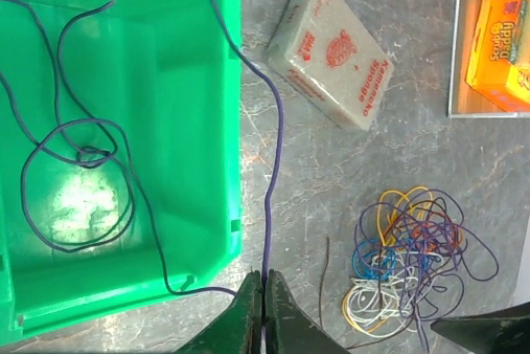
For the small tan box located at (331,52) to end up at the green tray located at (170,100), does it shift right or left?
left
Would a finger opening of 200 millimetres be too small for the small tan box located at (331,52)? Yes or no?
No.
